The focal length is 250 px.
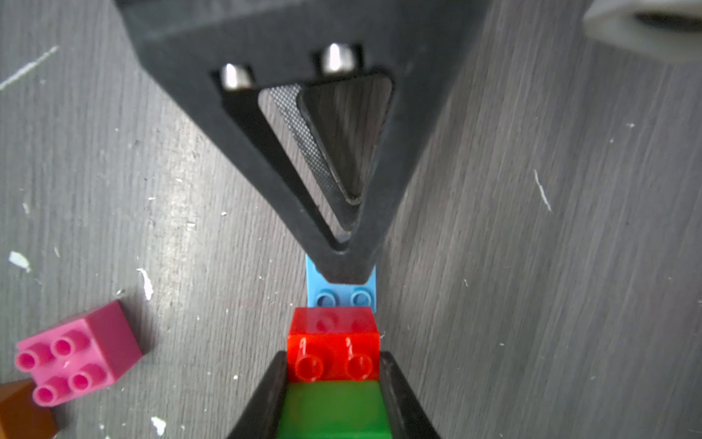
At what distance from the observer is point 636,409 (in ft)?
0.520

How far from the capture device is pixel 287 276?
0.130 meters

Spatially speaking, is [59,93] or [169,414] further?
[169,414]

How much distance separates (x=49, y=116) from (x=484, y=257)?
22.5cm

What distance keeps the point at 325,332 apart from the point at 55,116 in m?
0.155

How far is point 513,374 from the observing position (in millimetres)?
148

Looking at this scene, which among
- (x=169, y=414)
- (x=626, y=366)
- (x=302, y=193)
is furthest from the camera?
(x=626, y=366)

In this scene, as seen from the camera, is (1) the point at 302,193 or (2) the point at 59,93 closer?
(1) the point at 302,193

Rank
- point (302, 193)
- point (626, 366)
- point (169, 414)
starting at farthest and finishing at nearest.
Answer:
1. point (626, 366)
2. point (169, 414)
3. point (302, 193)

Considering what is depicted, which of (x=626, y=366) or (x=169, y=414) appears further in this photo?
(x=626, y=366)

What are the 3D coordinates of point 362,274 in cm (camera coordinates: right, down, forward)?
(0.4, 1.9, 9.2)

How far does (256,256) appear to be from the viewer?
127mm

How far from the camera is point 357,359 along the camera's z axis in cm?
8.3

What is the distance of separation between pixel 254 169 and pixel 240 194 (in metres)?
0.061

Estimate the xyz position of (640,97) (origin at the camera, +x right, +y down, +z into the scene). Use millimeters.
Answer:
(153, -60, 137)

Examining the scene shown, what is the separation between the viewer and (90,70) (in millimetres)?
112

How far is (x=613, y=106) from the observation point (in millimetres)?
137

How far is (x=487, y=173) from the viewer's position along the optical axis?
0.439ft

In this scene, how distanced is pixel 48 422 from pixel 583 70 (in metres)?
0.324

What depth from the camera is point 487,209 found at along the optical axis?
136 mm

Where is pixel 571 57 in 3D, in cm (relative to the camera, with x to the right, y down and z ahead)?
(11.2, -7.7, 13.2)

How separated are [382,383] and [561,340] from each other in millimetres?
132

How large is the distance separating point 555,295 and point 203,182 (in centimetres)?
19.8
